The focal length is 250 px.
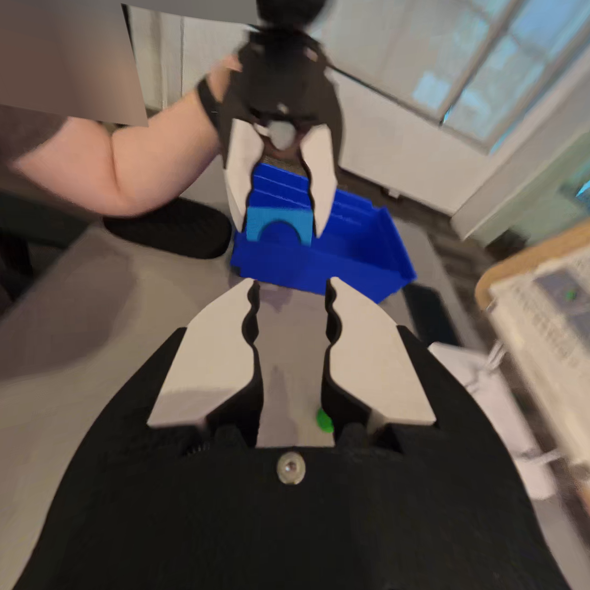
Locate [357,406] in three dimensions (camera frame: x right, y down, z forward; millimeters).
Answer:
(17, 30, 66)

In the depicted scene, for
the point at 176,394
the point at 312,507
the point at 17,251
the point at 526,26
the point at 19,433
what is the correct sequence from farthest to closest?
1. the point at 526,26
2. the point at 17,251
3. the point at 19,433
4. the point at 176,394
5. the point at 312,507

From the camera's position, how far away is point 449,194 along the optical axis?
3.01 m

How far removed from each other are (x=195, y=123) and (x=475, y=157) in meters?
3.43

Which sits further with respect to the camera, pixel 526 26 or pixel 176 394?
pixel 526 26

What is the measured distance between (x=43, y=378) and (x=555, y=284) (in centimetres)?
60.0

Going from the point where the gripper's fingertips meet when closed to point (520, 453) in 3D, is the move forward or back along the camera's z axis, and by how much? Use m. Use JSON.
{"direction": "forward", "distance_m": 0.244}

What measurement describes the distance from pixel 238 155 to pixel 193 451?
223mm

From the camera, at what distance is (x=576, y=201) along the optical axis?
3.03m

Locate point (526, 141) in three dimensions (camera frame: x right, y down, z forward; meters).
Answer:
(2.387, -1.583, 2.552)

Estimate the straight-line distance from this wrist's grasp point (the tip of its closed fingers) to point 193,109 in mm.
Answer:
282

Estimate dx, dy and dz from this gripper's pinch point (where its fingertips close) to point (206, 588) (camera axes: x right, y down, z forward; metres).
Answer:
(-0.012, 0.050, -0.108)

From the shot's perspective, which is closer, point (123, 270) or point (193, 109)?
point (193, 109)

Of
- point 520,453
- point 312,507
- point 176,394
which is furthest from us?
point 520,453

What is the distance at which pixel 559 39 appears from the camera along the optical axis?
6.781 feet

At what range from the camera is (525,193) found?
107.84 inches

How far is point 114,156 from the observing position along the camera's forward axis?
0.32 meters

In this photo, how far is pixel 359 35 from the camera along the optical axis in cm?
205.8

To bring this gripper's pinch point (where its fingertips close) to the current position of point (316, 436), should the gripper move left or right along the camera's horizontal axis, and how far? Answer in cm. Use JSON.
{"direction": "right", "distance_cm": 2.7}

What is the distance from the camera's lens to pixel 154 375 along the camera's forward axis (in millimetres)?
75

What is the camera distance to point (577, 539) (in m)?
0.35

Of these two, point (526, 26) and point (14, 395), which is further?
point (526, 26)

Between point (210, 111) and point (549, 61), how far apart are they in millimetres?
3513

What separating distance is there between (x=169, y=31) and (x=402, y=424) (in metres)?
2.80

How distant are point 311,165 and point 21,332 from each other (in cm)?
33.8

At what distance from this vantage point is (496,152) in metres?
2.65

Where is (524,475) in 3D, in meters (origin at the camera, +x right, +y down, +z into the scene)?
(0.345, 0.272, 0.373)
